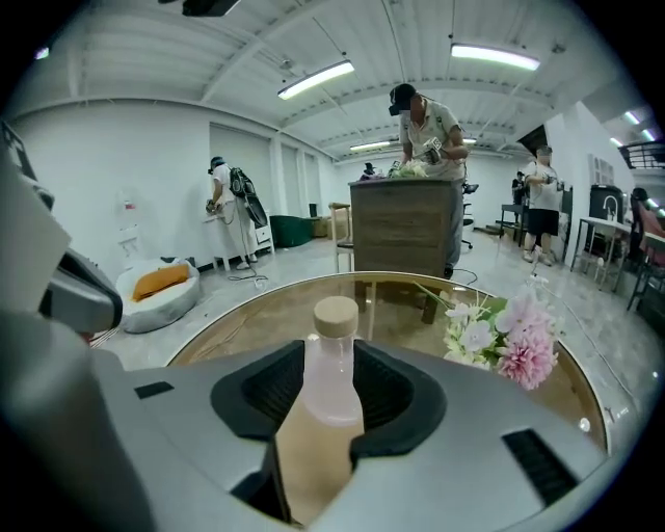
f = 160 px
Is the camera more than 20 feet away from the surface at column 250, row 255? no
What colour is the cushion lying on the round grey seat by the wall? Orange
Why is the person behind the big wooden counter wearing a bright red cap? The cap is dark, not bright red.
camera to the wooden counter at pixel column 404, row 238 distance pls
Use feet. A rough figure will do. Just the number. 2
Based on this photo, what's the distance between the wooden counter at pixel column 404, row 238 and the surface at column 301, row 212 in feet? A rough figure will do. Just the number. 13
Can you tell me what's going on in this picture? A gripper is closed around a small bottle over a round glass table with flowers on it, while several people stand around a large white room with furniture.
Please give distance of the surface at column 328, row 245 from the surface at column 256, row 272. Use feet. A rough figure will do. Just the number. 5
